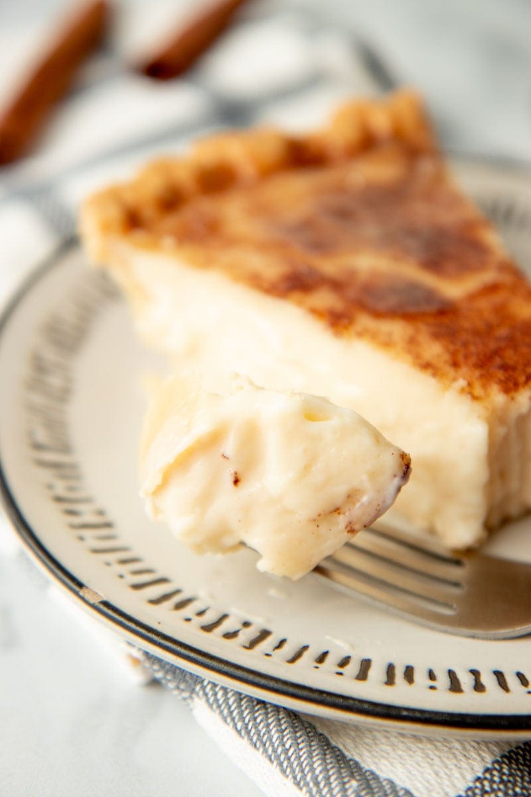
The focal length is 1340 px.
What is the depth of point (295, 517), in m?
0.250
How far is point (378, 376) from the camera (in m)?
0.290
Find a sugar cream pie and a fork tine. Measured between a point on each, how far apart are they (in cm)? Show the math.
Sugar cream pie: at (264, 469), depth ≈ 25.1 cm
Fork tine: at (387, 595), depth ≈ 25.9 cm
Difference across the image ≈ 3.4 cm
Depth difference = 25.9 − 25.1 = 0.8 cm
Total distance = √(difference across the image² + depth difference²) = √(3.4² + 0.8²) = 3.5 cm
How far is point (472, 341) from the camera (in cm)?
29.5
